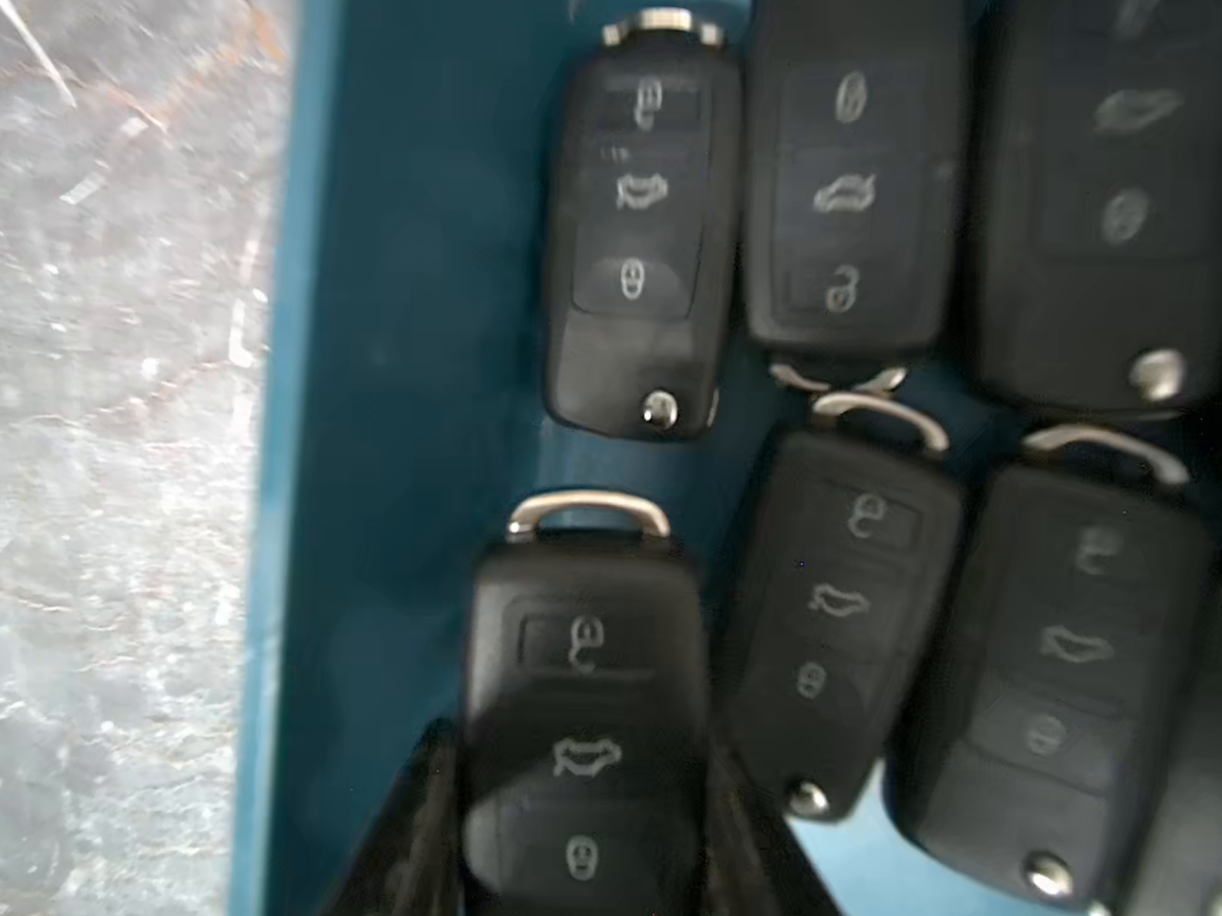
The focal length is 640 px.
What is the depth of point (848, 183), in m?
0.098
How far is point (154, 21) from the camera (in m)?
0.156
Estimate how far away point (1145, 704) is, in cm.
9.2
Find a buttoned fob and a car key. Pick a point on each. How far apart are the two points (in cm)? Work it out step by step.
Buttoned fob: at (860, 512), depth ≈ 10.0 cm
Car key: at (645, 165), depth ≈ 10.5 cm
Difference in the image plane ≈ 6.2 cm
Depth difference = 10.5 − 10.0 = 0.5 cm
Distance = √(difference in the image plane² + depth difference²) = √(6.2² + 0.5²) = 6.2 cm
